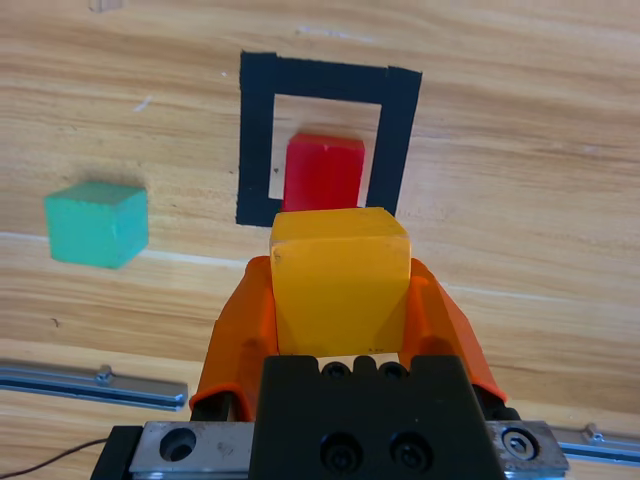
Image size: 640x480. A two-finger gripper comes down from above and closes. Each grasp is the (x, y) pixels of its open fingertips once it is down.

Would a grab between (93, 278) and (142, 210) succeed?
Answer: No

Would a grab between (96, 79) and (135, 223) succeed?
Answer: No

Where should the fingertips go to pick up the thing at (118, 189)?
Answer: [[92, 148], [124, 276]]

